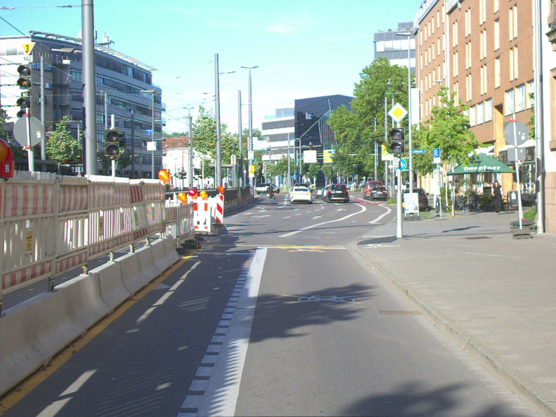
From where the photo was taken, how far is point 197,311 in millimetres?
14361

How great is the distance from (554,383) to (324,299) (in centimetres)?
734

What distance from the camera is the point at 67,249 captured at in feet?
37.6

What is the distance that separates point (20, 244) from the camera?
951 centimetres

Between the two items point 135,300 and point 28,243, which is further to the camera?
point 135,300

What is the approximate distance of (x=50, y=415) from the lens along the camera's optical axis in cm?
797

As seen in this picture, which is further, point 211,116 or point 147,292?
point 211,116

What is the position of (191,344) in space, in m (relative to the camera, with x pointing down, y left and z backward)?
(1.30, 0.83, -11.47)

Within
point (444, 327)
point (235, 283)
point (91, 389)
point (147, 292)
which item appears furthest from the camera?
point (235, 283)

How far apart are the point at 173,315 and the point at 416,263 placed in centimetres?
854

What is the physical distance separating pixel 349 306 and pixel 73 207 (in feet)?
15.3

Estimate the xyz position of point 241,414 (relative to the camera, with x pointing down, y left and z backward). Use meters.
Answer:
(1.38, 0.25, -8.03)

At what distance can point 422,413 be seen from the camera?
8.17m

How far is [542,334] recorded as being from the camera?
454 inches

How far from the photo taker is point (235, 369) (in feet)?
32.7

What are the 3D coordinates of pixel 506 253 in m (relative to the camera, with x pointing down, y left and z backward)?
(0.86, -4.42, -22.98)

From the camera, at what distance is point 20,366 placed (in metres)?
8.93

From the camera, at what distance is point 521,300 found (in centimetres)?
1470

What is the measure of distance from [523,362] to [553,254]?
498 inches

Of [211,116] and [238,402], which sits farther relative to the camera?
[211,116]

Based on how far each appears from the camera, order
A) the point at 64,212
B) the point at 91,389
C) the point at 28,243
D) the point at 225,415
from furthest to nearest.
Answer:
the point at 64,212, the point at 28,243, the point at 91,389, the point at 225,415

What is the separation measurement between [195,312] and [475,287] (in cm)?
442

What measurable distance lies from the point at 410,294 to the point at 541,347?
6272 millimetres
